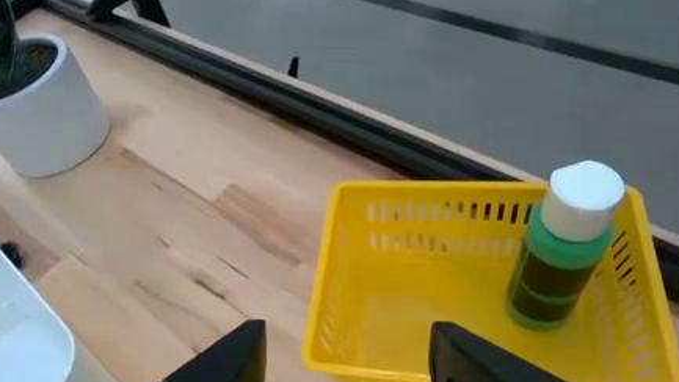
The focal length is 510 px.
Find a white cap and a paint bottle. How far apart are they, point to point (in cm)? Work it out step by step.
White cap: at (585, 194), depth ≈ 20.0 cm
Paint bottle: at (568, 238), depth ≈ 21.4 cm
Offset across the image ≈ 1.7 cm
Depth offset = 21.4 − 20.0 = 1.4 cm
Total distance = √(offset across the image² + depth offset²) = √(1.7² + 1.4²) = 2.2 cm
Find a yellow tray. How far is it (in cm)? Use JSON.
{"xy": [421, 237], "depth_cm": 29.9}
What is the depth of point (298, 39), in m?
1.962
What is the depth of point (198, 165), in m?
0.401
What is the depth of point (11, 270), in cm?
26.2
